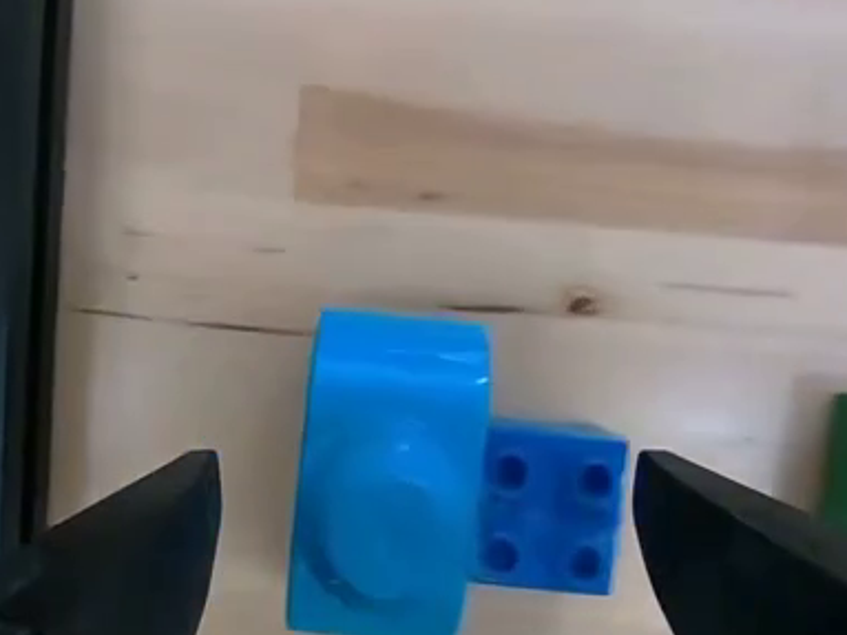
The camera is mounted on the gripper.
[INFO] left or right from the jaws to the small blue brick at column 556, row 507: right
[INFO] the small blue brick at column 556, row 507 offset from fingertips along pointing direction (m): 0.026
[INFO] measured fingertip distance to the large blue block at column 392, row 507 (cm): 1.0
